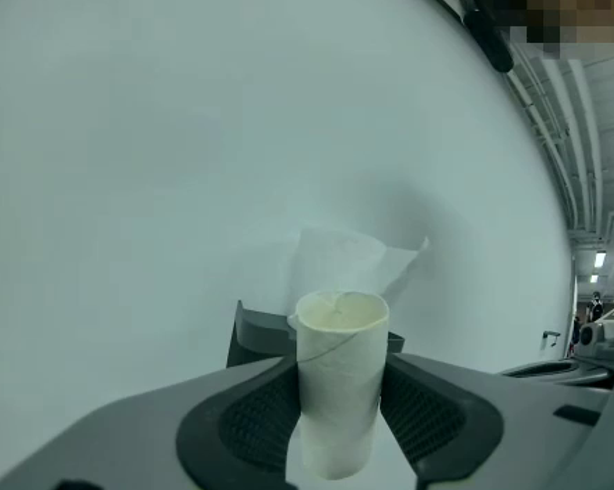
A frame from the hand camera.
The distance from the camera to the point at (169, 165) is 21.2 cm.
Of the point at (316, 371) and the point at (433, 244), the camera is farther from the point at (433, 244).
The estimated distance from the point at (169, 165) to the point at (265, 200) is 11.7 cm.
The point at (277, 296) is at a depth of 24.5 cm.
